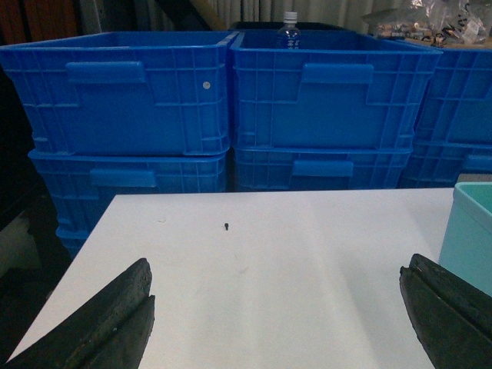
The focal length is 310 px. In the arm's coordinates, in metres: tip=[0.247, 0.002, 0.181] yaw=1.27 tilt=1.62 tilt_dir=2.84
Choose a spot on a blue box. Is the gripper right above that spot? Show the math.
Blue box: at (469, 231)
Going straight down, the gripper lands: below the picture
Gap right in the picture ~ 0.191 m
Gap up in the picture ~ 0.164 m
Picture right, in the arm's axes = (cos(yaw), sin(yaw)) = (cos(1.27), sin(1.27)) = (0.296, 0.955)
Picture up, in the arm's axes = (-sin(yaw), cos(yaw)) = (-0.955, 0.296)
Move = gap right * picture right + gap up * picture up = 0.191 * (0.296, 0.955) + 0.164 * (-0.955, 0.296) = (-0.100, 0.231) m
Target = tip + move = (0.247, 0.002) + (-0.100, 0.231) = (0.147, 0.233) m
Distance to move = sqrt((-0.100)**2 + 0.231**2) = 0.252 m
Lined up (within 0.02 m)? 0.252 >= 0.02, so no
